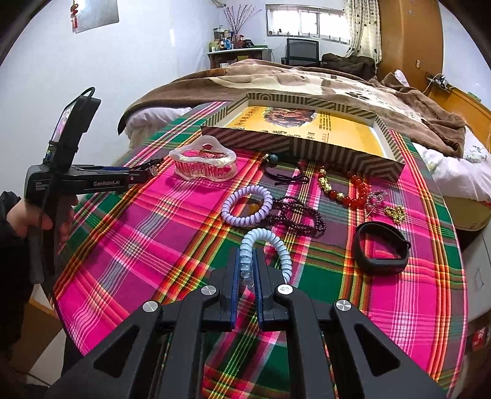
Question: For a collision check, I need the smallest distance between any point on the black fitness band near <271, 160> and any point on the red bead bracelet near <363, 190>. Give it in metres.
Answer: 0.013 m

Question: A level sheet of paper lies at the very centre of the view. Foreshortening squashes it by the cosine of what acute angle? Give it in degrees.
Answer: 44 deg

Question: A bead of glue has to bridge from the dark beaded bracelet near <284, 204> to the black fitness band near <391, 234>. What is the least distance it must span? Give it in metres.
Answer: 0.031 m

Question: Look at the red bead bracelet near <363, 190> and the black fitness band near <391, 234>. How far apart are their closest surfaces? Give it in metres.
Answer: 0.035 m

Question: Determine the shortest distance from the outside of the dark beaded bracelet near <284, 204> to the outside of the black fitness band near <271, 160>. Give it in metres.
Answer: 0.024 m

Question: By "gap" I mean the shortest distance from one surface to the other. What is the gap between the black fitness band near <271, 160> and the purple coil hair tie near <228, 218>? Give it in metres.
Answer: 0.031 m

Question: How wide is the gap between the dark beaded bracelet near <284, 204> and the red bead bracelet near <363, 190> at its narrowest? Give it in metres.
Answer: 0.033 m

